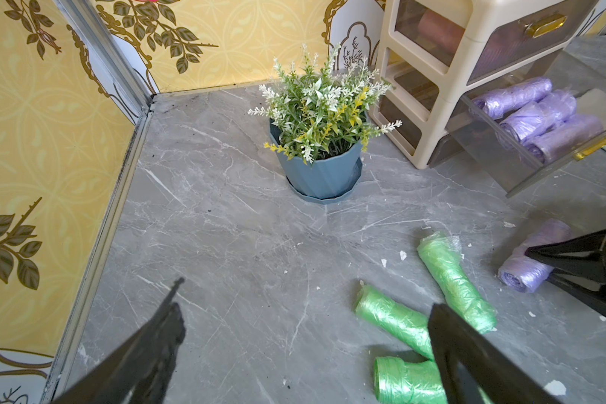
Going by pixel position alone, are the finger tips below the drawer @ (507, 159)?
Yes.
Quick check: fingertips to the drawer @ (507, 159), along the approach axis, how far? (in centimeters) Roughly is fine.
21 cm.
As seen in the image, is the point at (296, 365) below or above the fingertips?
Below.
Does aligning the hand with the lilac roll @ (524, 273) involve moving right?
Yes.
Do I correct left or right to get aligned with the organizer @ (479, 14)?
Right.
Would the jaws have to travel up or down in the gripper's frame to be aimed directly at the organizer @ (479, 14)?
Up.
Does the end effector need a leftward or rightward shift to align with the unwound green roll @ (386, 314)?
Right.
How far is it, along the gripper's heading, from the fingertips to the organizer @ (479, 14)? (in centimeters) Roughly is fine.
22 cm.
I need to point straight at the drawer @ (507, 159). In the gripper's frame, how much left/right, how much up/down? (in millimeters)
Right: 238 mm / down: 30 mm.
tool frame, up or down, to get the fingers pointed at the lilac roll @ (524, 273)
Down.
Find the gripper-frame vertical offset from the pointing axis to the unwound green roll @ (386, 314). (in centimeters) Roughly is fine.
Down: 18 cm.
